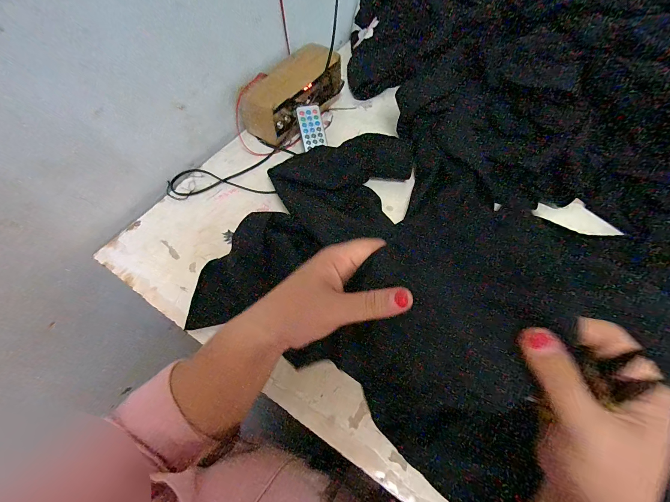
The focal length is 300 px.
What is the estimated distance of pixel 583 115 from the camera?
0.435 meters

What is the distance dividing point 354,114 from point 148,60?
1.032ft

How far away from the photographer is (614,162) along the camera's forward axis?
1.379ft

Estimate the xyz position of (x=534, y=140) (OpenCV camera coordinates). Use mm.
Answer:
(302, -167, 448)

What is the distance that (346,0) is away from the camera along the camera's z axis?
608 millimetres

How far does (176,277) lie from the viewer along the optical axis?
39.4 centimetres

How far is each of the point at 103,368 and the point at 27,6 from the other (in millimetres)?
489

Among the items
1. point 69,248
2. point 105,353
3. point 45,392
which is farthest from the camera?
point 105,353

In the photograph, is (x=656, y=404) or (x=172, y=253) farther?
(x=172, y=253)

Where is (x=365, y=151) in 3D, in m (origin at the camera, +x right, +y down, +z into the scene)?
(0.049, -0.160, 0.480)

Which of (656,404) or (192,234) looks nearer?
(656,404)

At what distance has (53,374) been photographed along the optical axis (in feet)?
1.431

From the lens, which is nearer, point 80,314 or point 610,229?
point 610,229

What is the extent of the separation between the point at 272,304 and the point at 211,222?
25.9cm

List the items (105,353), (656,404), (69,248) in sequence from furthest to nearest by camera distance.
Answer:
(105,353), (69,248), (656,404)

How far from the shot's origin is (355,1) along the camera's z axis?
616 mm

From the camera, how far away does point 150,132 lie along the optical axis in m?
0.402

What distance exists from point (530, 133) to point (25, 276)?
714 mm

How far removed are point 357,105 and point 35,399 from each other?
0.687m

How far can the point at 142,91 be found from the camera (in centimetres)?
36.8

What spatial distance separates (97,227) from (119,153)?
109 mm

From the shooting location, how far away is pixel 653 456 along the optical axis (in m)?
0.152

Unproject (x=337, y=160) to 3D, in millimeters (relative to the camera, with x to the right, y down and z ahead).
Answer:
(4, -143, 469)
